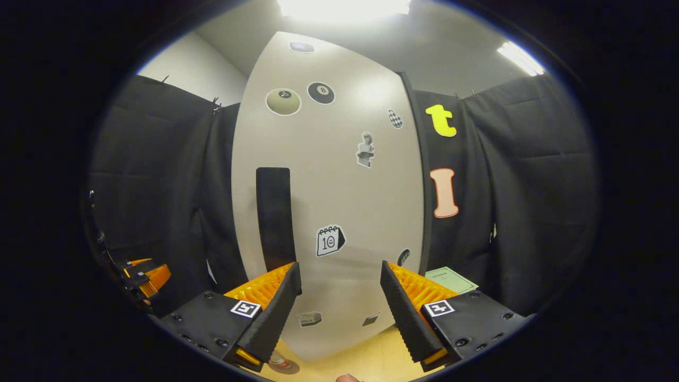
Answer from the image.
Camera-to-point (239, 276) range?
about 59.4 centimetres
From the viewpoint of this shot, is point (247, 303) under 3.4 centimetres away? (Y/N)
N
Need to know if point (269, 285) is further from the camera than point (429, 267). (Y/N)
N
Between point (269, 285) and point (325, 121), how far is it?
about 21.2 centimetres
